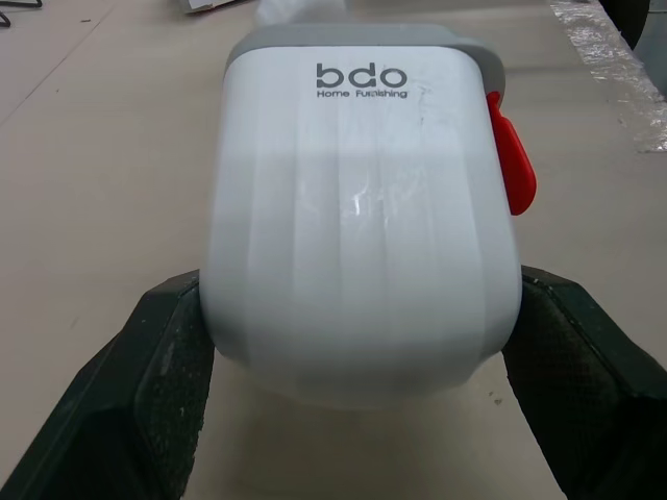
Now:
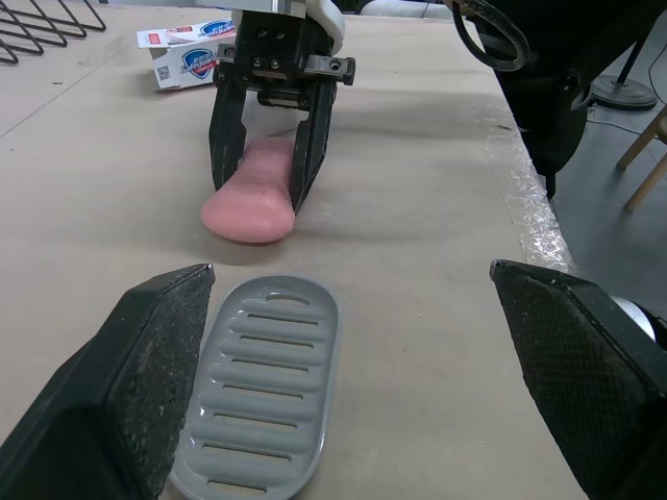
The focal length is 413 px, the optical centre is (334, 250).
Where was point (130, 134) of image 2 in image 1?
[171, 60]
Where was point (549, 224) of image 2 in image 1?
[652, 98]
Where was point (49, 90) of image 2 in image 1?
[78, 28]
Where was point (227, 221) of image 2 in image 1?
hidden
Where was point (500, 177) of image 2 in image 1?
[586, 56]
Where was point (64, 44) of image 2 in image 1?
out of view
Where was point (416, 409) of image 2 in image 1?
hidden
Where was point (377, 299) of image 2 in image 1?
hidden
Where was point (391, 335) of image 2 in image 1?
hidden
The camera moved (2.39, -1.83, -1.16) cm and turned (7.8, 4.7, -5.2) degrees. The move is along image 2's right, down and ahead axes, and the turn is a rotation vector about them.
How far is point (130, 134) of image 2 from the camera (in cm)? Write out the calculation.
Same point in image 1: (171, 60)
Lens distortion: small
Without the rotation = (171, 60) rotated by (-7.8, -4.7, 5.2) degrees = (156, 104)
Disparity in y = 104 − 134 = -30 px
Pixels from centre = 104 − 250 = -146 px
Depth = (focal length × move down − pixels from centre × move ahead) ÷ disparity = (413 × (-1.83) − (-146) × (-1.16)) ÷ (-30) = (-755.79 − 169.36) ÷ (-30) = -925.15 ÷ (-30) = 30.8 cm
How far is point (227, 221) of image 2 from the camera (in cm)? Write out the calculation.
Same point in image 1: hidden, so can't triangulate
Depth by eye ≈ 20.0 cm
